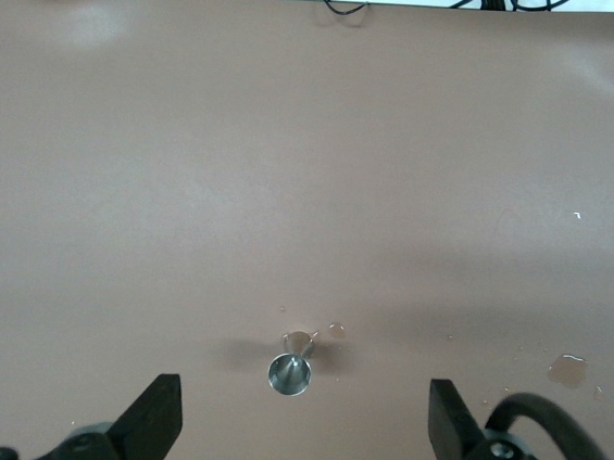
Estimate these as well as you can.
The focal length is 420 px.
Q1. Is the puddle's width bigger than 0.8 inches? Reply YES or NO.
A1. YES

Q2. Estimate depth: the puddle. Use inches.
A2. 22.9

